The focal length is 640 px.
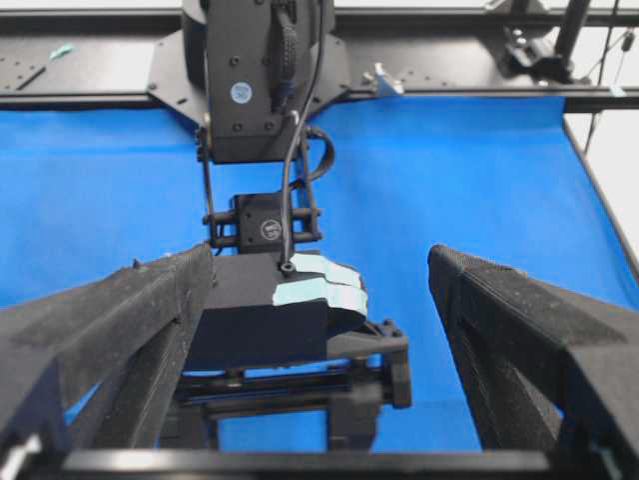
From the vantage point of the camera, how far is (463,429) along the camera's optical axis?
0.421 meters

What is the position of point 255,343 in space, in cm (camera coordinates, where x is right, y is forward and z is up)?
(-2.1, 25.4, -4.3)

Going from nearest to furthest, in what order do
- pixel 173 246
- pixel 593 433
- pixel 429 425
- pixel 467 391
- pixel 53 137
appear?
1. pixel 593 433
2. pixel 467 391
3. pixel 429 425
4. pixel 173 246
5. pixel 53 137

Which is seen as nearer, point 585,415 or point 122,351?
point 585,415

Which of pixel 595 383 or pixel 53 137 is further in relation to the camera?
pixel 53 137

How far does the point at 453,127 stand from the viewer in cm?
63.1

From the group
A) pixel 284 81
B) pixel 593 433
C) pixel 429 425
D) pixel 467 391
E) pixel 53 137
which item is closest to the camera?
pixel 593 433

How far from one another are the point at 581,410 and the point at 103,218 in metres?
0.501

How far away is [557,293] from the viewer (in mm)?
117

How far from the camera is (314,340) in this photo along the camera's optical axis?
259 millimetres

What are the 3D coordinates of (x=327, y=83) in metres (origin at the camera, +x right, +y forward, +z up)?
(0.020, 0.640, 0.153)

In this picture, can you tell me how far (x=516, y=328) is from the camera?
104 mm

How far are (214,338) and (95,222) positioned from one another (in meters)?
0.325

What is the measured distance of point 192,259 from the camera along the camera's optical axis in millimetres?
149

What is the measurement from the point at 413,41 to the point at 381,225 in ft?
1.001

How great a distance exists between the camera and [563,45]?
0.720 m

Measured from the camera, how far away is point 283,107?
1.040ft

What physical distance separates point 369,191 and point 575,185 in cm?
19.2

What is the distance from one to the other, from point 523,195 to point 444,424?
245 millimetres

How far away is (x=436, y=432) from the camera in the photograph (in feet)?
1.377

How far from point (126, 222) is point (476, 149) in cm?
33.5

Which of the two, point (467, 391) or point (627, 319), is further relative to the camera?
point (467, 391)

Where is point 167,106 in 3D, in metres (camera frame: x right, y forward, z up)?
(-0.138, 0.620, 0.126)
